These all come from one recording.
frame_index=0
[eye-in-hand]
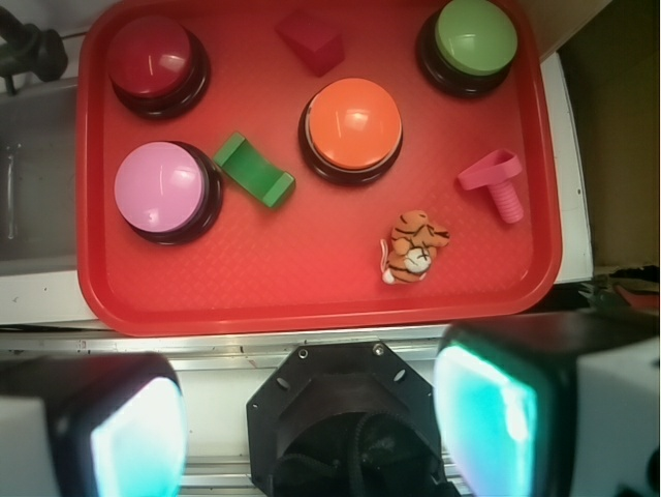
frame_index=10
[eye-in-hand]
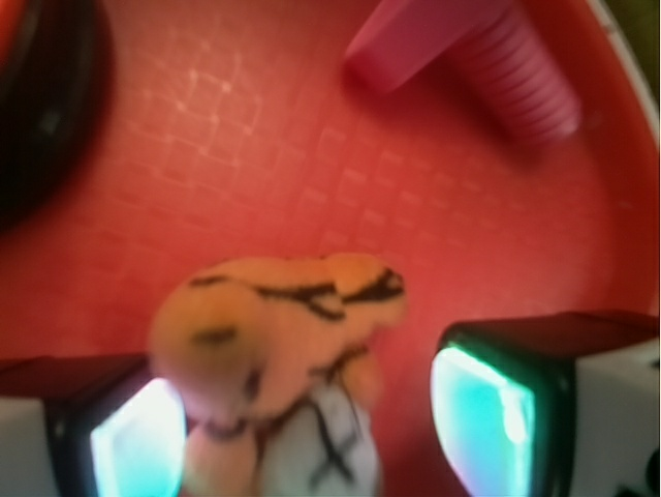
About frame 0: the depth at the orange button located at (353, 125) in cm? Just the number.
25.9
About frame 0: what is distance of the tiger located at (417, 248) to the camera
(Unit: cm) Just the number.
26.2
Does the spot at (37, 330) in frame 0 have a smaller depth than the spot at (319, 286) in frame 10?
No
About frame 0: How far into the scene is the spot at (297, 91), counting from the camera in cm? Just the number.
29.7
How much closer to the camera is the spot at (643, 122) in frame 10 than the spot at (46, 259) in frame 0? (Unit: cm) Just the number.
20.2
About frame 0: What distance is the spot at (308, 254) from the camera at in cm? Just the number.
29.1
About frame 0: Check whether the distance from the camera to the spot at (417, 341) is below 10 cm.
No
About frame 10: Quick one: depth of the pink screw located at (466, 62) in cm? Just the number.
7.6
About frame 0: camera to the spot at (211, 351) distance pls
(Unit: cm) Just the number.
28.5
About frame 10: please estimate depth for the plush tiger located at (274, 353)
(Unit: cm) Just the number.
5.3
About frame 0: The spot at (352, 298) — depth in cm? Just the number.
29.1
